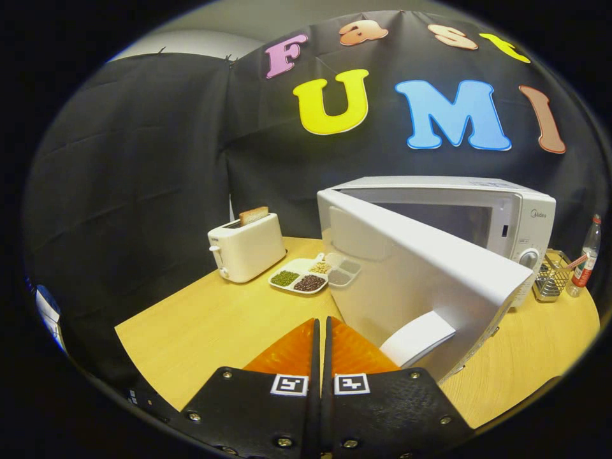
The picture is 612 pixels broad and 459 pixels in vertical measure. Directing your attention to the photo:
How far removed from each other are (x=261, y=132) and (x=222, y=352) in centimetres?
91.0

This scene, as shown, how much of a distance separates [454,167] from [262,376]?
0.706 meters

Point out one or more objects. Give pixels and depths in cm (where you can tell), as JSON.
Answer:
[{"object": "bench", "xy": [212, 325], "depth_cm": 37.6}, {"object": "toaster", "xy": [247, 245], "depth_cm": 54.3}, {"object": "microwave", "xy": [505, 220]}]

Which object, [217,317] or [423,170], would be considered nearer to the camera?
[217,317]

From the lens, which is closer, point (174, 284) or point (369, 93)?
point (369, 93)

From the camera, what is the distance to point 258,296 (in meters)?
0.470

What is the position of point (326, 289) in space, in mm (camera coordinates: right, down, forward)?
(44, 156, 457)

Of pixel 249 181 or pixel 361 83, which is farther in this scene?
pixel 249 181

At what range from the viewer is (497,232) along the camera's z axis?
9.02 inches

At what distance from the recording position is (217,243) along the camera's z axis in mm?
509

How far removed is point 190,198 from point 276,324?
2.530ft

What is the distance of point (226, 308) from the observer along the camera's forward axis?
434mm

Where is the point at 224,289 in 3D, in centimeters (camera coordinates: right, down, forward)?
(-22.7, 18.4, 52.3)

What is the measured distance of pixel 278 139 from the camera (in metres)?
0.793

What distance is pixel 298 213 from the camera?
861mm

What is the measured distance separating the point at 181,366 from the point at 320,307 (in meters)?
0.326

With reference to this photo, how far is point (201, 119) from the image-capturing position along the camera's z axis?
2.582 ft

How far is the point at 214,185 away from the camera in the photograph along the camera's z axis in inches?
37.06
